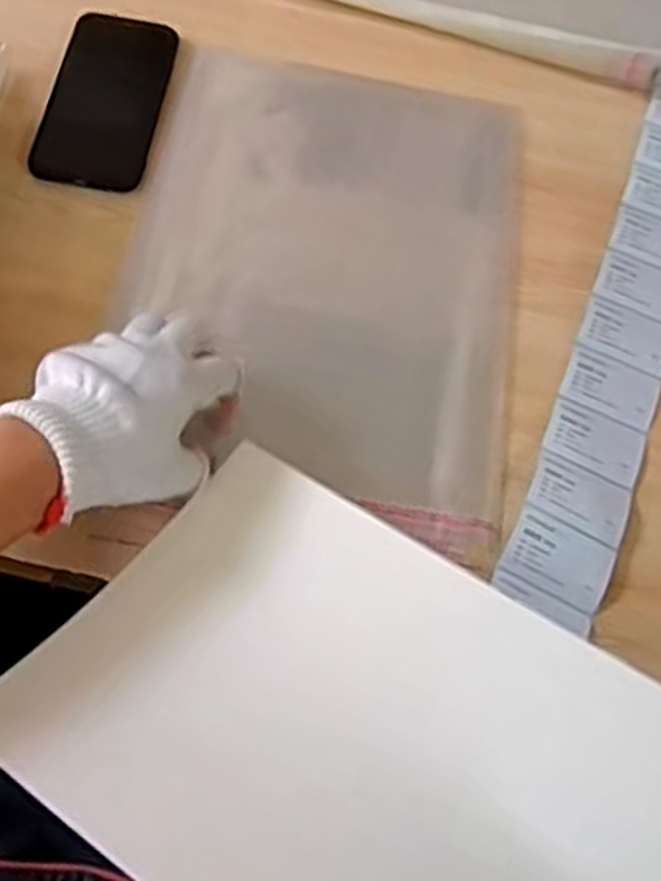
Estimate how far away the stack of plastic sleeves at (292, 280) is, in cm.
58.2
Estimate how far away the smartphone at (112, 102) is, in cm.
64.2
